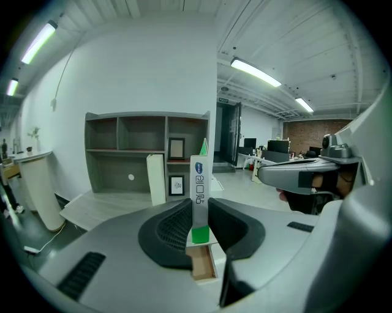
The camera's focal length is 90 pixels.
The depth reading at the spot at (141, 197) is 57.3 cm.
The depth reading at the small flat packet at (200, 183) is 11.3 cm.
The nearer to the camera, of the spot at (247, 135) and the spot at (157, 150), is the spot at (157, 150).
